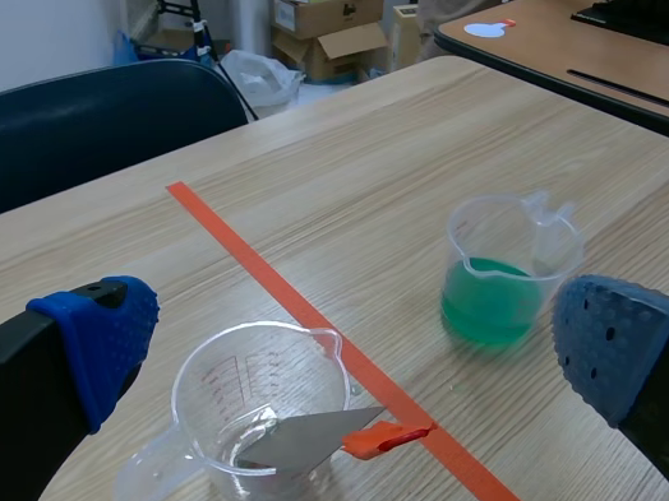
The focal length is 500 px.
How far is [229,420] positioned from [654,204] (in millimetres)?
487

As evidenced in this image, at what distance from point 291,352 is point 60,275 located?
0.26 metres

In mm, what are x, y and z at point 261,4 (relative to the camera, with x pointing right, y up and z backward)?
(-341, 1138, -2360)

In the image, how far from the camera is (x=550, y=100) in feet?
2.36

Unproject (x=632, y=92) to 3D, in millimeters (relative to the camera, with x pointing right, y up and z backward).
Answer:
(428, 227, -743)

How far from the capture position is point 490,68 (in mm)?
844

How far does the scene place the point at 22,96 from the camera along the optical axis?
533 mm

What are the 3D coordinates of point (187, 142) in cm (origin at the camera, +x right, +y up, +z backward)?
(-18.4, 13.5, -62.6)

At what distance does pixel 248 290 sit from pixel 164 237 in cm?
11.1

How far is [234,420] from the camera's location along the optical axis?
1.083 ft

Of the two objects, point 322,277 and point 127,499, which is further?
point 322,277

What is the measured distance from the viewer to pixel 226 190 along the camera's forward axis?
0.53 meters

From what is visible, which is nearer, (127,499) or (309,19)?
(127,499)

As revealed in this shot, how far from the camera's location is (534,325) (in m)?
0.41

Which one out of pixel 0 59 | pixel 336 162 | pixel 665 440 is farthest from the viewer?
pixel 0 59

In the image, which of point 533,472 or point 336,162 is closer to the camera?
point 533,472

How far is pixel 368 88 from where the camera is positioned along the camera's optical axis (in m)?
0.73

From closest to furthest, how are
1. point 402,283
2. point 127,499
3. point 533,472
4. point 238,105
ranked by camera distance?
1. point 127,499
2. point 533,472
3. point 402,283
4. point 238,105

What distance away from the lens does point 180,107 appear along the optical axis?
2.023 ft

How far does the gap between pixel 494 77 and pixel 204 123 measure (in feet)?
1.43

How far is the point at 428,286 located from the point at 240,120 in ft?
1.17

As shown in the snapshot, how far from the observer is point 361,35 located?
2.41 meters

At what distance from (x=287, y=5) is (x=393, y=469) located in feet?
7.52
